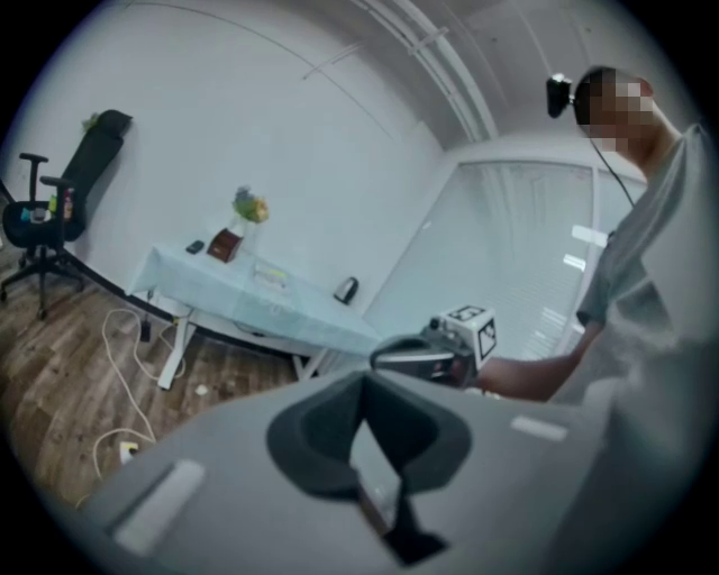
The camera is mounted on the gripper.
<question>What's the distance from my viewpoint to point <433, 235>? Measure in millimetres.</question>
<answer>Looks like 1185mm.</answer>
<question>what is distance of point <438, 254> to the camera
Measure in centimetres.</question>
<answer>It's roughly 109.2cm from the lens.</answer>
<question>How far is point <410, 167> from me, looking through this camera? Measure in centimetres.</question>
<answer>Maybe 132.4cm.</answer>
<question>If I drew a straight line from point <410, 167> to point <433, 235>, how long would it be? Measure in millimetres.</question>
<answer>approx 725mm</answer>
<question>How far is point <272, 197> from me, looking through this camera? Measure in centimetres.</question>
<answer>About 95.4cm from the camera.</answer>
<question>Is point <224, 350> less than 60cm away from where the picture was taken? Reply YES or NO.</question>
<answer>NO.</answer>
